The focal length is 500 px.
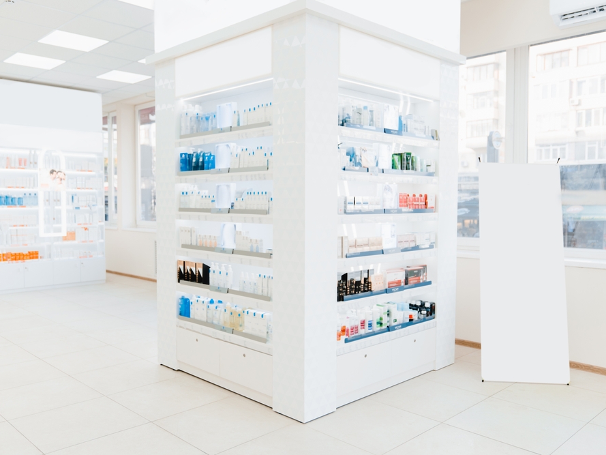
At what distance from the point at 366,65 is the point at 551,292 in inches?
89.6

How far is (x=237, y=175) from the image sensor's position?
3.73 metres

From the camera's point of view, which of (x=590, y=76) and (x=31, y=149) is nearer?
(x=590, y=76)

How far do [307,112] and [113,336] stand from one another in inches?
139

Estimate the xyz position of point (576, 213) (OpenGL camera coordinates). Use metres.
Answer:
(2.54, 0.13, -4.72)

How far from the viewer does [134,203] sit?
33.0 ft

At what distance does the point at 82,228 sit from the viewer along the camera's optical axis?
8.70 m

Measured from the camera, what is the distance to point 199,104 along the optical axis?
429cm

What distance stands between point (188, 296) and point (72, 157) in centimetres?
555

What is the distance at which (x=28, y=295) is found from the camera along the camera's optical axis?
25.4 feet

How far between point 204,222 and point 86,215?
5.40 meters

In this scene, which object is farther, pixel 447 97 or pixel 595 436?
pixel 447 97

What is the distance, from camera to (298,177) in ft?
10.6

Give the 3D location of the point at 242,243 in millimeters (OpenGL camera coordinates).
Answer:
(-450, -121, -3736)

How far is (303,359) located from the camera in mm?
3254

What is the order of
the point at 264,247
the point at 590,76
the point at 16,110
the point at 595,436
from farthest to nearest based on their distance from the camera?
the point at 16,110
the point at 590,76
the point at 264,247
the point at 595,436

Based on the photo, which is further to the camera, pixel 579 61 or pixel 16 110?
pixel 16 110

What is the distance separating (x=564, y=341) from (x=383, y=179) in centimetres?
188

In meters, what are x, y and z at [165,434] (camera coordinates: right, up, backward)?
(-0.84, -1.27, -3.09)

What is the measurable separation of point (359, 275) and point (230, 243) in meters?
1.03

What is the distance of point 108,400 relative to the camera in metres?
3.63

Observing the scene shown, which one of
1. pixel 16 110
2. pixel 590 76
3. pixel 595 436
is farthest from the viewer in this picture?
pixel 16 110

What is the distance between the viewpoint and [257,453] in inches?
113
